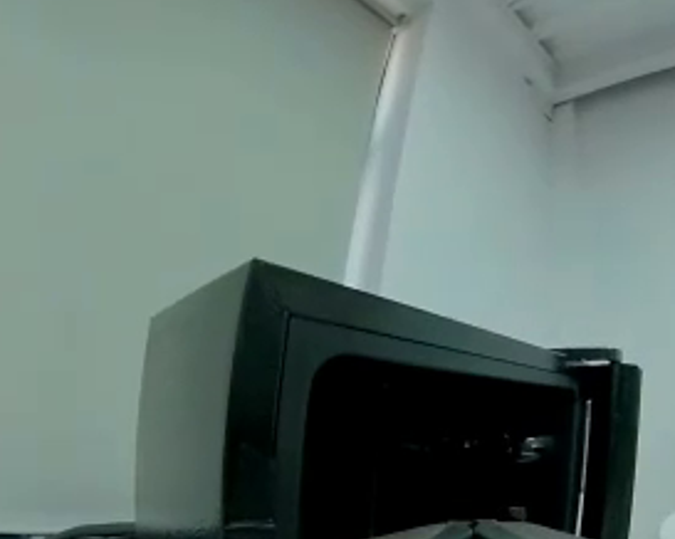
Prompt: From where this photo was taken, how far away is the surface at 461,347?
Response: Approximately 21.5 centimeters

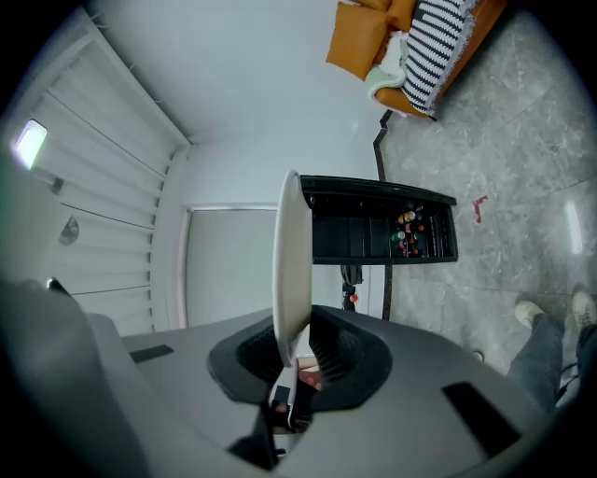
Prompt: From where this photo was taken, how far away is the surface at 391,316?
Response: Approximately 129.4 centimeters

